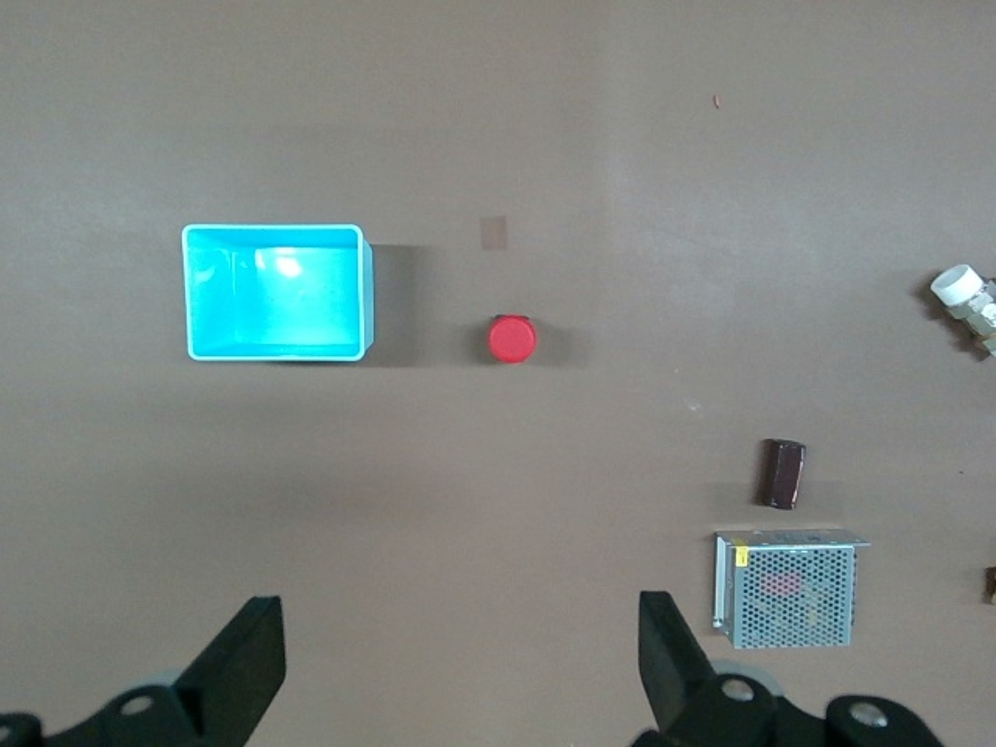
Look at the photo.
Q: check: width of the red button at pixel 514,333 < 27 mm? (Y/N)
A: N
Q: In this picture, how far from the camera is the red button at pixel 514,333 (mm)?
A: roughly 483 mm
